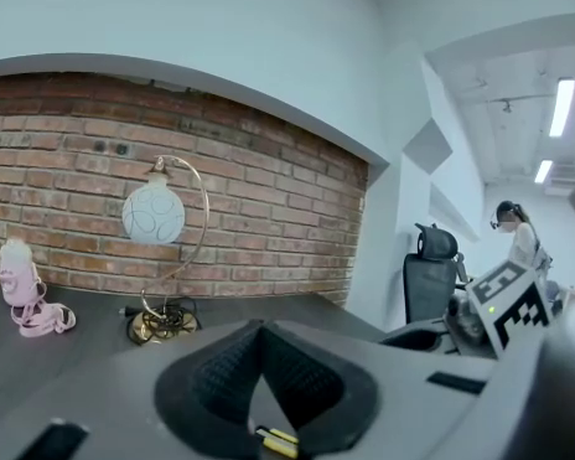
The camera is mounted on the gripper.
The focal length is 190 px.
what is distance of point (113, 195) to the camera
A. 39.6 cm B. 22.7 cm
A
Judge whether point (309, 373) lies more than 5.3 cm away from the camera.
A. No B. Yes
B
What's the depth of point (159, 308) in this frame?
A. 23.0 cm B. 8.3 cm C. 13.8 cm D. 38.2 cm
D
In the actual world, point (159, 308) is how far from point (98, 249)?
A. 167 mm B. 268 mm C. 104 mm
B
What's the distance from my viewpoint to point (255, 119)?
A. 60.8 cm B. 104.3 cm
A
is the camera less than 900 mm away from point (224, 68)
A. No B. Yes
B
